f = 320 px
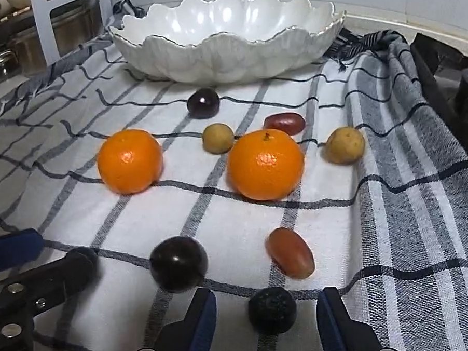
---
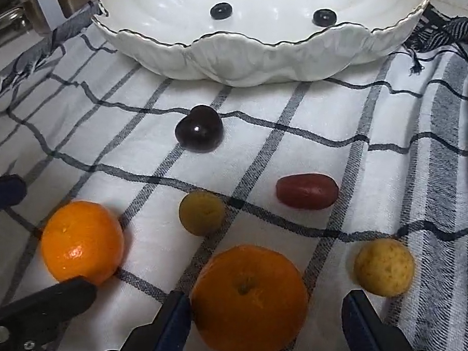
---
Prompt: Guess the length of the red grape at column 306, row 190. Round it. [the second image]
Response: 3 centimeters.

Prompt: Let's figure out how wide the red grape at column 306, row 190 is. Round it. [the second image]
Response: 2 centimeters.

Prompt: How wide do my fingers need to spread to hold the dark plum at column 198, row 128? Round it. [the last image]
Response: 3 centimeters.

